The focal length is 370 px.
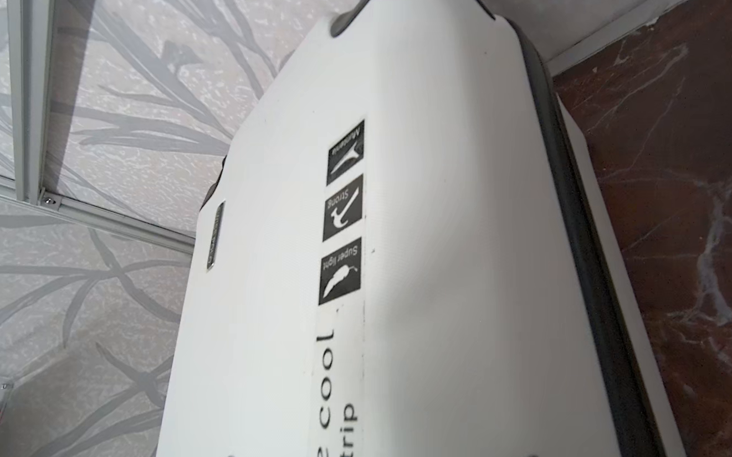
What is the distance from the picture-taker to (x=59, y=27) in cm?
42.8

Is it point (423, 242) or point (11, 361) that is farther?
point (11, 361)

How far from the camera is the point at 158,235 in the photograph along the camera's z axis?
850 mm

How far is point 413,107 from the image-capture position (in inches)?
6.13

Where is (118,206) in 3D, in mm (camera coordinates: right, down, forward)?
(-499, -39, 780)

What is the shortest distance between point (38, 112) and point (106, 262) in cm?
38.9

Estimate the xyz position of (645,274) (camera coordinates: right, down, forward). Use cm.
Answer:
(19.3, 3.1, 25.2)

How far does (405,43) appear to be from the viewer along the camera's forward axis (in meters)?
0.17

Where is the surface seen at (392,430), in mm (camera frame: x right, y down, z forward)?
(8, 56, 105)

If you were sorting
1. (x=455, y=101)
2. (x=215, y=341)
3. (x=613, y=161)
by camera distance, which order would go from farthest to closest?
1. (x=613, y=161)
2. (x=215, y=341)
3. (x=455, y=101)

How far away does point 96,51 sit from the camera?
45.4 centimetres

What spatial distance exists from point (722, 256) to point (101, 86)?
642mm

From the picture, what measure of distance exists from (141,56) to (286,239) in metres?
0.39

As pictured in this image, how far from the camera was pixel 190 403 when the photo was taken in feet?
0.78

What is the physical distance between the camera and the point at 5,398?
58.8 centimetres

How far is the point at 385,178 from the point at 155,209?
2.524 feet

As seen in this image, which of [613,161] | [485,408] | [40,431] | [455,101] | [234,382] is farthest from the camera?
[40,431]

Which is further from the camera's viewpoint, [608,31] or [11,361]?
[11,361]

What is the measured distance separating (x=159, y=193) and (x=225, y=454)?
647 mm

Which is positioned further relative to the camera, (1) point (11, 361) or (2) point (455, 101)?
(1) point (11, 361)

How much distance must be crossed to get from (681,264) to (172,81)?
0.54 meters

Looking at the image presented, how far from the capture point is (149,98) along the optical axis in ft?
1.68

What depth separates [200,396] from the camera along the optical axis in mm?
229
